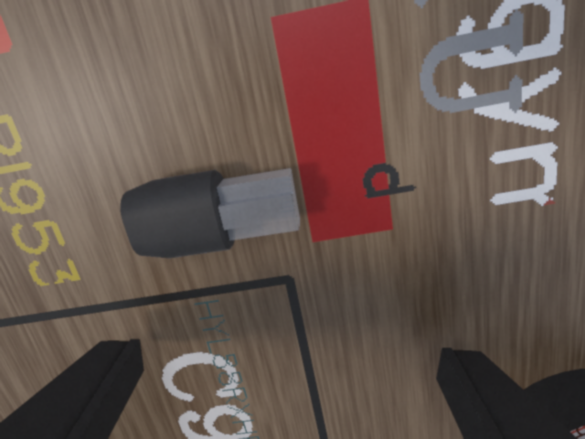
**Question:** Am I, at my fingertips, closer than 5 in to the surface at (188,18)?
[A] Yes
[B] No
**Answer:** A

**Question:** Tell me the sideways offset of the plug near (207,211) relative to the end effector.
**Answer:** 0.6 in to the left

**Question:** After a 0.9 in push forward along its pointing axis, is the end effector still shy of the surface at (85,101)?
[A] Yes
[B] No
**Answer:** B

